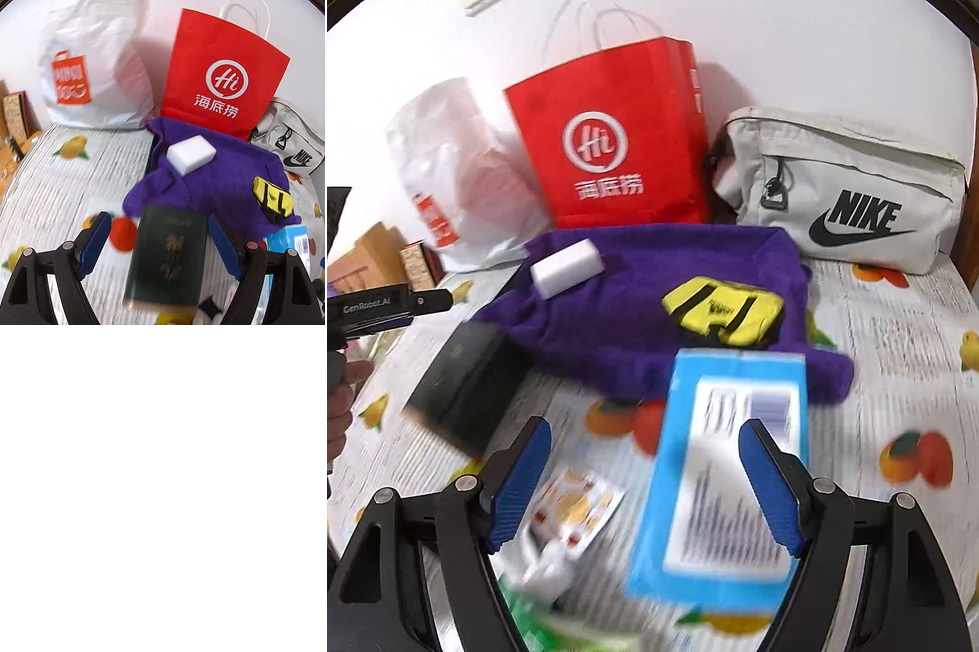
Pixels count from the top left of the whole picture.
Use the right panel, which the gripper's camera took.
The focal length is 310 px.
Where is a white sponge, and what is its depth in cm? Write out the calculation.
Pixel: (566, 268)
Opposite edges: (534, 285), (599, 252)
Size in the image = √((599 - 534)² + (285 - 252)²) = 73 px
Actual size ≈ 8.7 cm
Depth = focal length · actual size / size in the image = 310 · 8.7 / 73 = 36.9 cm
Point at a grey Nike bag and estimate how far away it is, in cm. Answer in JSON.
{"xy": [849, 200], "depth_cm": 26.0}
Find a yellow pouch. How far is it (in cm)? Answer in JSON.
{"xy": [723, 310], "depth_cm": 27.2}
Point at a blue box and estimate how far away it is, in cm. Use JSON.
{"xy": [729, 477], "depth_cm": 14.9}
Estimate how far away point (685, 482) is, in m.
0.152
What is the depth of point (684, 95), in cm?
27.1
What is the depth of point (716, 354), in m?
0.201
